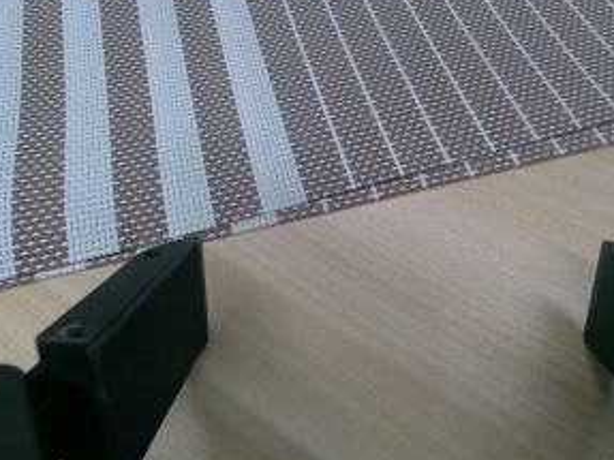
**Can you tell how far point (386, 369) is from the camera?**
9.8 cm

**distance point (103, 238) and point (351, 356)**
6.6 cm

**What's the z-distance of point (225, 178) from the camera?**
12.3 cm

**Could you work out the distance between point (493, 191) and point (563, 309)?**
3.3 cm

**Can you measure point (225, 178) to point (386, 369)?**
6.3 cm

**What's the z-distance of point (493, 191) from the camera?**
11.5 cm

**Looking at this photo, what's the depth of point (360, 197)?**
11.8 cm

